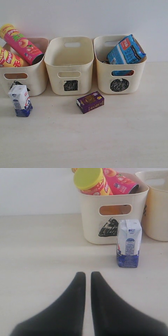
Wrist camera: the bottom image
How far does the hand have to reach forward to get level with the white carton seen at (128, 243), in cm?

23.7 centimeters or so.

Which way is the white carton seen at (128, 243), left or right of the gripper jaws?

The white carton seen at (128, 243)? right.

